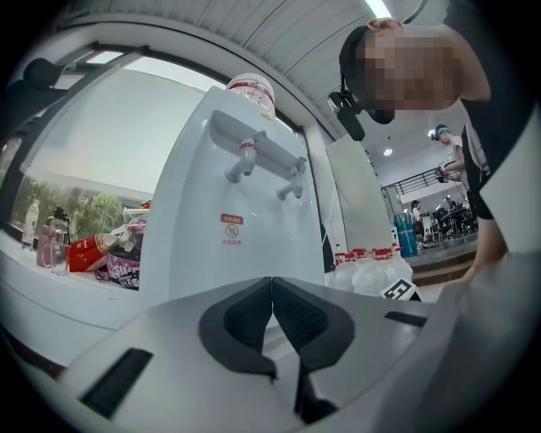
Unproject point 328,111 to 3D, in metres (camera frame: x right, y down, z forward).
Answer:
(1.005, -1.853, 1.792)

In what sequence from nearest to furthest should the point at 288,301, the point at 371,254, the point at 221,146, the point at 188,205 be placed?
the point at 288,301, the point at 188,205, the point at 221,146, the point at 371,254

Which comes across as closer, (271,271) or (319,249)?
(271,271)

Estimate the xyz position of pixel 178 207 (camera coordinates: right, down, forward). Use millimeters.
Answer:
(-93, -7, 111)

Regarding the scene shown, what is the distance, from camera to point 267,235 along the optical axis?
8.25 inches

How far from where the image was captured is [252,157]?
16.4 centimetres

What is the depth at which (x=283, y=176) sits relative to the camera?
11.31 inches

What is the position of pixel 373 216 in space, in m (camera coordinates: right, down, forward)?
(0.978, 0.011, 1.045)

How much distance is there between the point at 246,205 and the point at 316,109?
2.340m

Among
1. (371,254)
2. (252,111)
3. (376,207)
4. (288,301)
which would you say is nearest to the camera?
(288,301)

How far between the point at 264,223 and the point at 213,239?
8.8 centimetres

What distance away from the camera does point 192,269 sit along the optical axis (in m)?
0.123

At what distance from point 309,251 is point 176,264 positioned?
0.235 metres

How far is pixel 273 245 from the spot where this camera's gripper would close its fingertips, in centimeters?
10.2

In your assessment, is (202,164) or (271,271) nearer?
(202,164)

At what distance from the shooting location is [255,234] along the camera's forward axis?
7.69 inches

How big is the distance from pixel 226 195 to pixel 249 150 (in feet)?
0.237

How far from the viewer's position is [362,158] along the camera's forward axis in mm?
1178

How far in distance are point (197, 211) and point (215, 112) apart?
0.163 meters

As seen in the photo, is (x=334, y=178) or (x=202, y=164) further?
(x=334, y=178)

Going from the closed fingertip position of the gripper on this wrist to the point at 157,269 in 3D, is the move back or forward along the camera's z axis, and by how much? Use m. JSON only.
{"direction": "back", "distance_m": 0.024}

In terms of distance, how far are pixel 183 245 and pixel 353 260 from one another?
94.1 cm

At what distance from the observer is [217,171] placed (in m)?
0.178

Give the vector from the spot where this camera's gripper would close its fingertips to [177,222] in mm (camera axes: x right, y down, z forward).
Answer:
(-103, -45, 1)

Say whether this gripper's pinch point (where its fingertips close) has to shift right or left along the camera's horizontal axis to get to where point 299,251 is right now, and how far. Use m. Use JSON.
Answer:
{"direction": "right", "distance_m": 0.048}

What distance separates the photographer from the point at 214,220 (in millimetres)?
158

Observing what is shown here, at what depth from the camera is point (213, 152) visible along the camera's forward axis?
17.8cm
